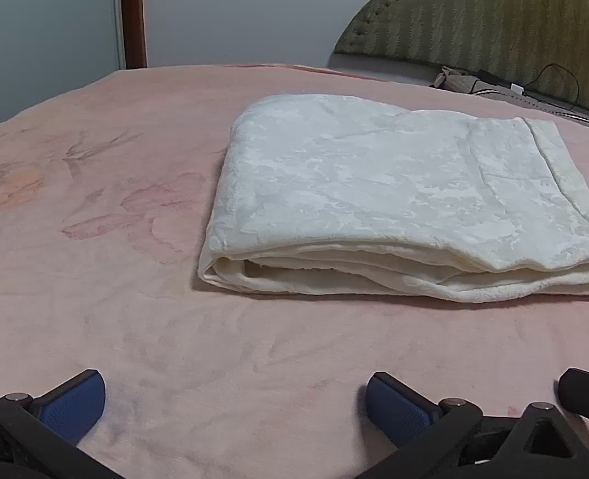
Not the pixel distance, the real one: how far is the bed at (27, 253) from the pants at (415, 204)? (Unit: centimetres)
Just about 22.5cm.
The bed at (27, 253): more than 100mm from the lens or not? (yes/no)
Yes.
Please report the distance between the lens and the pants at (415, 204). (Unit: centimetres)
Looks like 23.3cm.
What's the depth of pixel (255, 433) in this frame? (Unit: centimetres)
Depth: 12.9cm.
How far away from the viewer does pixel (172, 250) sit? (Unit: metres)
Looks like 0.212m.
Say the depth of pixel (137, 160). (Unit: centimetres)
30.2cm.
